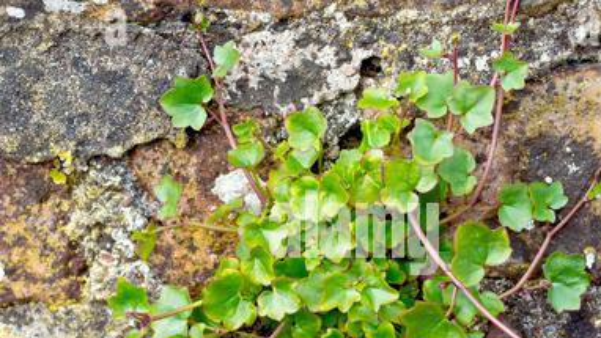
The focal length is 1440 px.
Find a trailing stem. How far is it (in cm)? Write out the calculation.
Position in the image: (227, 124)
Opposite edges: (197, 32), (261, 205)
Apparent size = √((261 − 197)² + (205 − 32)²) = 184 px
True size ≈ 10.1 cm
Distance from the camera = focal length × true size ÷ apparent size = 1440 × 10.1 ÷ 184 = 79.0 cm
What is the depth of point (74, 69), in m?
0.819
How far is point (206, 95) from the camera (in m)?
0.795
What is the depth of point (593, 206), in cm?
78.5
